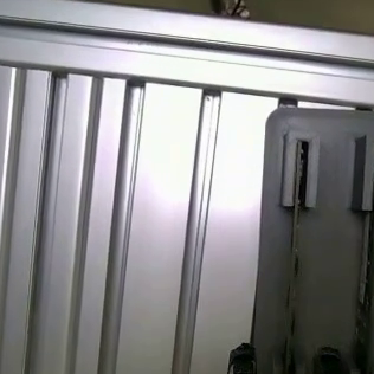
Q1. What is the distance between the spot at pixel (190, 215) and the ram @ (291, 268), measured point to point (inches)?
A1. I'd say 2.4 in.

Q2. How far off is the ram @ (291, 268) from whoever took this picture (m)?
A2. Roughly 0.222 m from the viewpoint.

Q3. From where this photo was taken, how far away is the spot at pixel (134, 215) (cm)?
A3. Close to 24.8 cm.

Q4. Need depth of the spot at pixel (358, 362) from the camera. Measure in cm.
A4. The spot at pixel (358, 362) sits about 21.3 cm away.

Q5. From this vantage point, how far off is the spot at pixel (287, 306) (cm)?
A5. Looks like 22.3 cm.

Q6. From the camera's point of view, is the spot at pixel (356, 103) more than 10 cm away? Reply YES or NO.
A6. YES

